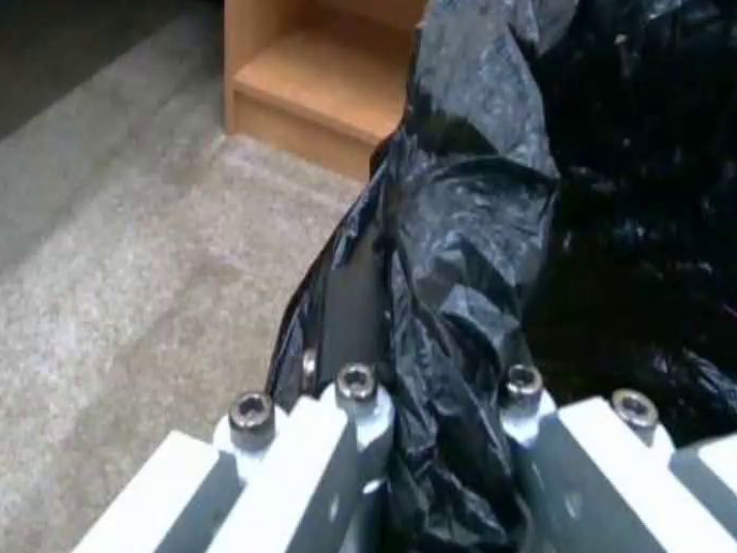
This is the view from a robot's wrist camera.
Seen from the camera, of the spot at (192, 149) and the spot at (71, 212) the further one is the spot at (192, 149).
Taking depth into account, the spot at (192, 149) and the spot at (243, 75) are 10.5 cm apart.
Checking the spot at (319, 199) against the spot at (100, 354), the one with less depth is the spot at (100, 354).
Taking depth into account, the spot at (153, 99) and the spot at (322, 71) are 25.8 cm apart.
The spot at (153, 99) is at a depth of 77.5 cm.
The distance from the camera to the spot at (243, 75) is 71.9 cm.
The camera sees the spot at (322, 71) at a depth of 76.8 cm.
